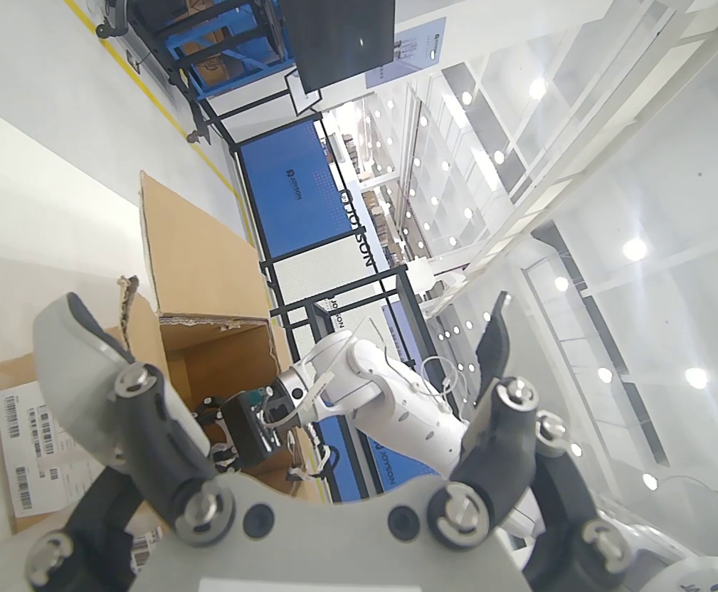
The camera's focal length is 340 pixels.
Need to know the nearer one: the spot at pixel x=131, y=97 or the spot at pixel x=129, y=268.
the spot at pixel x=129, y=268
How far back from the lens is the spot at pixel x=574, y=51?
4.16 metres
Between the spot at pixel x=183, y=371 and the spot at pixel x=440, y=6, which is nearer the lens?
the spot at pixel x=183, y=371
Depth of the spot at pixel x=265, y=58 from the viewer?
2.87 metres
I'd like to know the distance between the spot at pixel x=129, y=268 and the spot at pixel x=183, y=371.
0.18 metres
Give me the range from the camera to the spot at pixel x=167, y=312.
0.26 metres
